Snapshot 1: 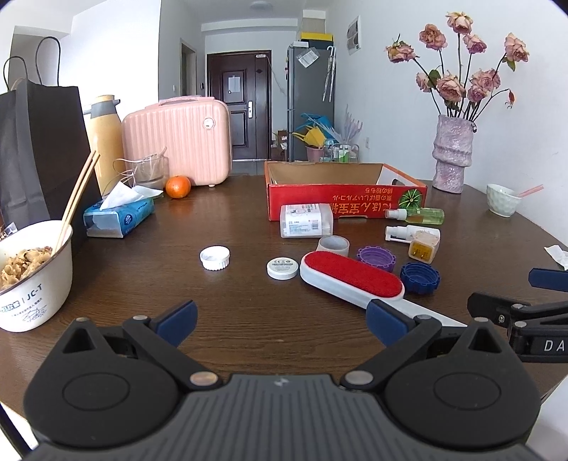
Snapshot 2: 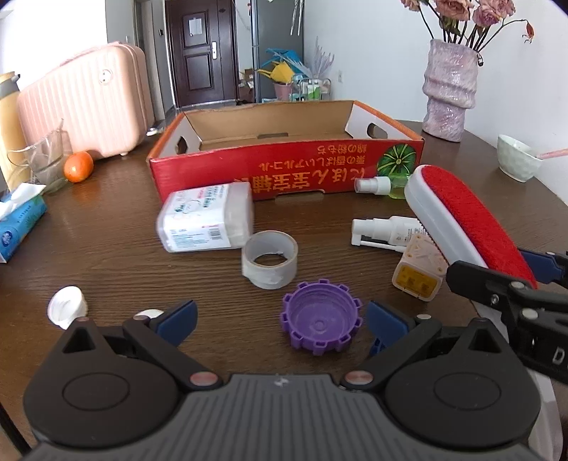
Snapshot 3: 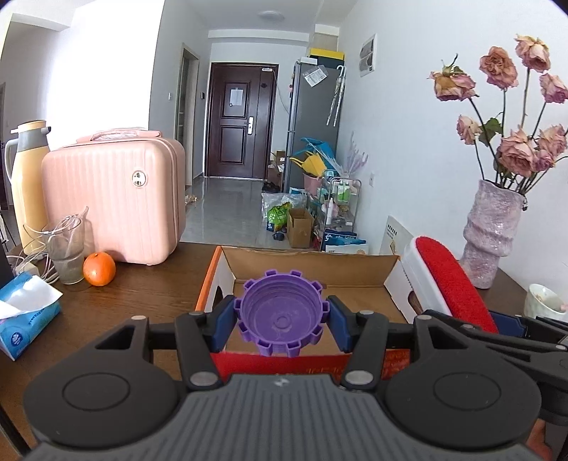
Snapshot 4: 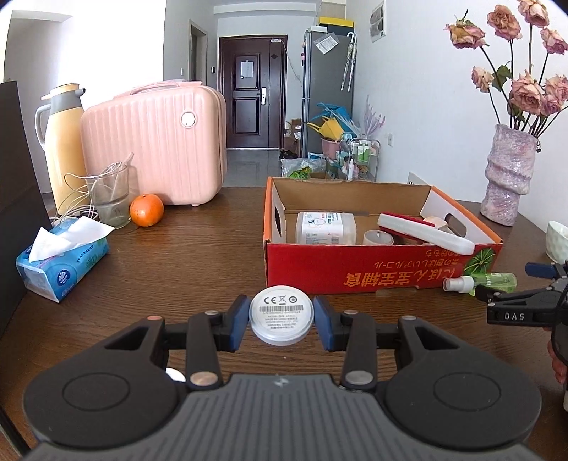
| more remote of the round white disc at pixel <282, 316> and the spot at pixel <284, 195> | The spot at pixel <284, 195> |
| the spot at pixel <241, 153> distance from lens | 429.7 cm |
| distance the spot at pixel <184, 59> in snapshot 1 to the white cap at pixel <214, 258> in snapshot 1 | 412.2 cm |
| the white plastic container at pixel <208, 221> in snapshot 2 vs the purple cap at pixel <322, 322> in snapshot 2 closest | The purple cap |
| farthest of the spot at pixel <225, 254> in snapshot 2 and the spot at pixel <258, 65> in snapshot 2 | The spot at pixel <258, 65> in snapshot 2 |
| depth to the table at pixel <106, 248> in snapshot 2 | 24.8 cm |
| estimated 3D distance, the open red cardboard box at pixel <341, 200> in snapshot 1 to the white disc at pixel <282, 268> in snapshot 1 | 20.8 cm |
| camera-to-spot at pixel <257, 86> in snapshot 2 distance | 266.8 cm |
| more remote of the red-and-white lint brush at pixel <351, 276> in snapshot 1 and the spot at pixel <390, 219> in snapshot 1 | The spot at pixel <390, 219> in snapshot 1 |
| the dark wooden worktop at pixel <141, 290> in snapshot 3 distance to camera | 39.9 cm |
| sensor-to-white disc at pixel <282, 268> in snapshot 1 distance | 33.7 cm |
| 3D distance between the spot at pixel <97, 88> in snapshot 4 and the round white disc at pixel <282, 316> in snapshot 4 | 323.5 cm |
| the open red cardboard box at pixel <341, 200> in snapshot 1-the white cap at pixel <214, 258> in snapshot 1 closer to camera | The white cap |
